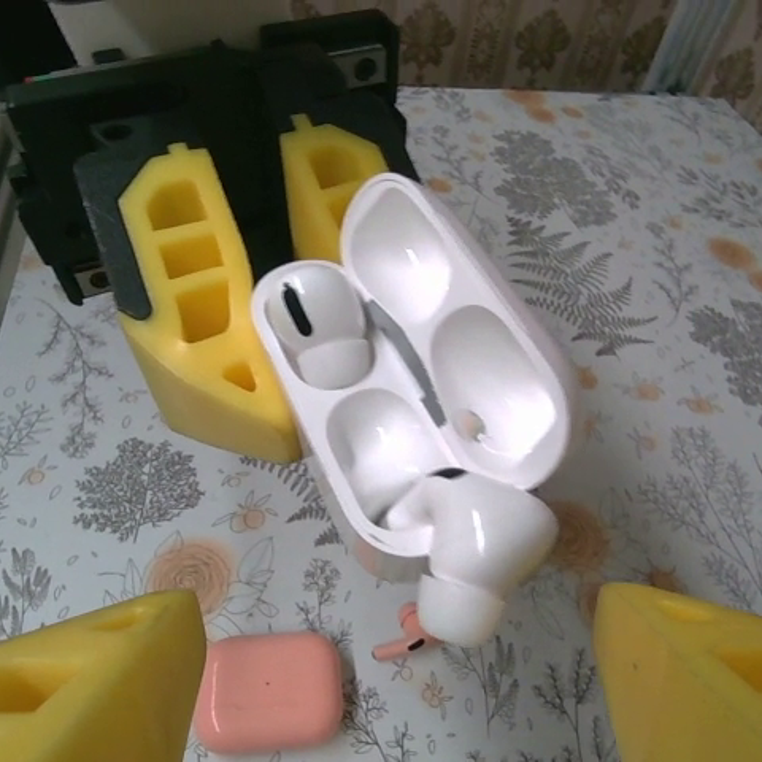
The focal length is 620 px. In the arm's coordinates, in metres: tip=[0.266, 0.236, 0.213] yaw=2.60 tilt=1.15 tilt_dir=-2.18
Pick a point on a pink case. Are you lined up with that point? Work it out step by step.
Pink case: pixel (269, 697)
Spot straight below the gripper: (399, 616)
Gap right in the image ≈ -0.025 m
Gap up in the image ≈ 0.030 m, ignoring height (the point only appears below the landing spot because of the viewpoint)
Image right, in the arm's axes = (cos(yaw), sin(yaw)) = (cos(2.60), sin(2.60)) = (-0.857, 0.516)
Image up, in the arm's axes = (-sin(yaw), cos(yaw)) = (-0.516, -0.857)
Move = gap right × image right + gap up × image up = -0.025 × (-0.857, 0.516) + 0.030 × (-0.516, -0.857) = (0.006, -0.039) m
Goal = tip + move = (0.266, 0.236) + (0.006, -0.039) = (0.272, 0.197) m
Distance to move = √(0.006² + (-0.039)²) = 0.039 m
Lined up (within 0.02 m)? 0.039 ≥ 0.02, so no
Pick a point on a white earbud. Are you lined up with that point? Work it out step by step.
White earbud: pixel (315, 310)
Spot straight below the gripper: (399, 616)
Gap right in the image ≈ -0.017 m
Gap up in the image ≈ 0.041 m
Image right, in the arm's axes = (cos(yaw), sin(yaw)) = (cos(2.60), sin(2.60)) = (-0.857, 0.516)
Image up, in the arm's axes = (-sin(yaw), cos(yaw)) = (-0.516, -0.857)
Move = gap right × image right + gap up × image up = -0.017 × (-0.857, 0.516) + 0.041 × (-0.516, -0.857) = (-0.007, -0.044) m
Goal = tip + move = (0.266, 0.236) + (-0.007, -0.044) = (0.259, 0.192) m
Distance to move = √((-0.007)² + (-0.044)²) = 0.045 m
Lined up (within 0.02 m)? 0.045 ≥ 0.02, so no
